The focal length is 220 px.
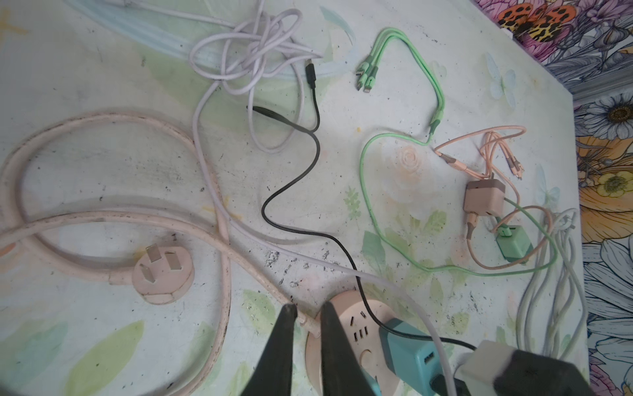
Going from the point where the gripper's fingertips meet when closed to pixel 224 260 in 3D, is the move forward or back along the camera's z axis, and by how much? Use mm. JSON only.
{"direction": "forward", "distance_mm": 95}

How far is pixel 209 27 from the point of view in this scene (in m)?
0.207

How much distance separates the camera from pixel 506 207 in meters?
0.394

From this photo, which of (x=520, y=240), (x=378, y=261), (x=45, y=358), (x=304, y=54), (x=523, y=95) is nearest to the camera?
(x=45, y=358)

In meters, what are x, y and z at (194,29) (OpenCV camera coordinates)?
(-0.103, -0.136, 0.201)

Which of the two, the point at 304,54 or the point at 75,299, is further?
the point at 304,54

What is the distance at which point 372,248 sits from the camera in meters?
0.261

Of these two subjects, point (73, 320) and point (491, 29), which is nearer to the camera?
point (73, 320)

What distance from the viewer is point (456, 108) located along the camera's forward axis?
35.8 centimetres

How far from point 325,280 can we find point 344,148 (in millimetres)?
138

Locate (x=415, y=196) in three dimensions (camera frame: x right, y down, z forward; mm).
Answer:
(145, 8, 299)

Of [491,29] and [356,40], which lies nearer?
[356,40]

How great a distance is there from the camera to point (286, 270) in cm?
21.6

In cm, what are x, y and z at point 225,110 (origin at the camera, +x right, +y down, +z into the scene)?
(-7.7, -6.9, 20.5)

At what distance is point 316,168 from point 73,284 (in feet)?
0.680

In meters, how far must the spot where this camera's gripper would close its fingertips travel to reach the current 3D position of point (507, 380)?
0.114

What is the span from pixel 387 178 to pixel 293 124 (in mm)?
135

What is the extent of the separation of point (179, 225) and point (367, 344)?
0.198 meters

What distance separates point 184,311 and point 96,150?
132 millimetres

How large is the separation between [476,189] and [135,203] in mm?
415

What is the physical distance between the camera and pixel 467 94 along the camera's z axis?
1.236 ft

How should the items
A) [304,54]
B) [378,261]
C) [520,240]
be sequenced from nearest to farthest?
1. [304,54]
2. [378,261]
3. [520,240]

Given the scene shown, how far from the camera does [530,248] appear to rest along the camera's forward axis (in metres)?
0.361

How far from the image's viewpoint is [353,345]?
20.6 centimetres

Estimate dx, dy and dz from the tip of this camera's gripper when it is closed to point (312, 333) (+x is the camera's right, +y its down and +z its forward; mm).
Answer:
(4, 77, 120)

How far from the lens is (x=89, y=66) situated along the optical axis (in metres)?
0.167

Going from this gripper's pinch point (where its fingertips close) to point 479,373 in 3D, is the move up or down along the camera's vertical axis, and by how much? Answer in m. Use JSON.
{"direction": "down", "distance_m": 0.045}
